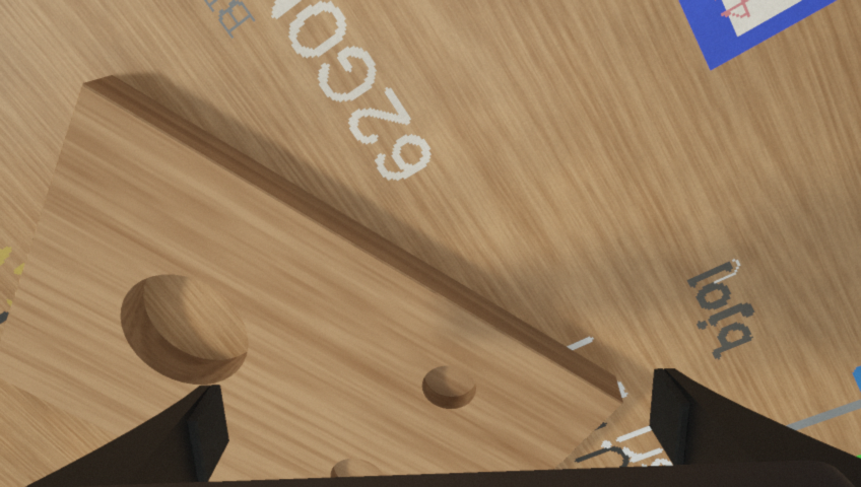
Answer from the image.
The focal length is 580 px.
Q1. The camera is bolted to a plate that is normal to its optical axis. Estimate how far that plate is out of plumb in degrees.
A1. 64

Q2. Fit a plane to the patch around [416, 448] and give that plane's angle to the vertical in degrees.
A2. 90

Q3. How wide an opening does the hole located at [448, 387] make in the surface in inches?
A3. 0.7

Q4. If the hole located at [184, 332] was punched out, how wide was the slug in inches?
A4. 1.6

